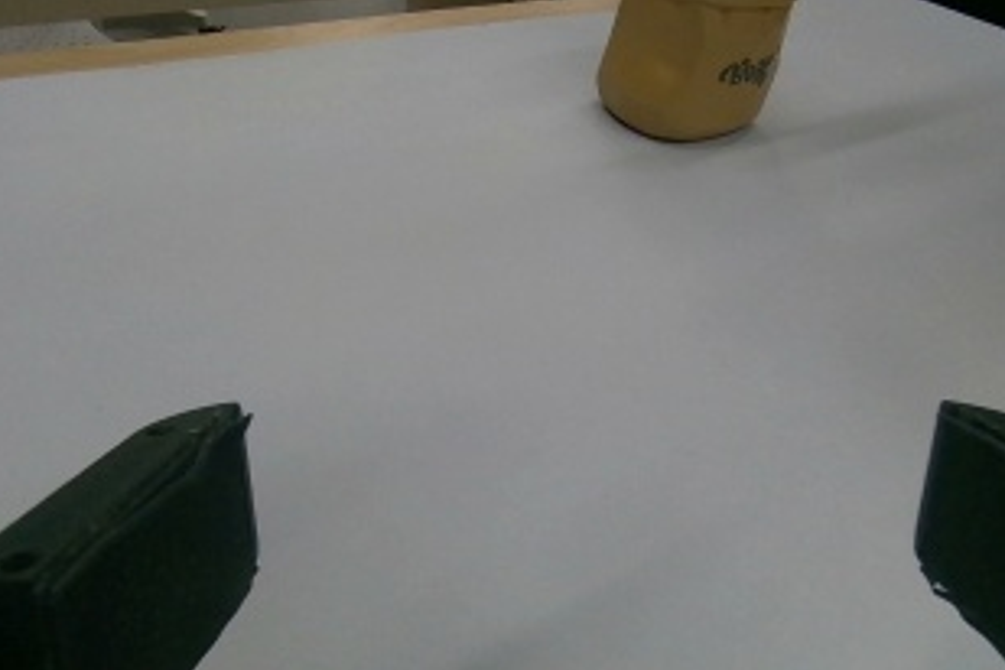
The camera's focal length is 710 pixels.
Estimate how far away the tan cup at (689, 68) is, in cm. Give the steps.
Physical size ≈ 8.1 cm
Endpoints: (600, 68), (775, 68)
Apparent size = 775 - 600 = 175 px
Depth = focal length * physical size / apparent size = 710 * 8.1 / 175 = 32.9 cm
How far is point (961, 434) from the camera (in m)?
0.084
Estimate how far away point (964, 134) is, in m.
0.378
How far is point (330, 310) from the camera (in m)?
0.221
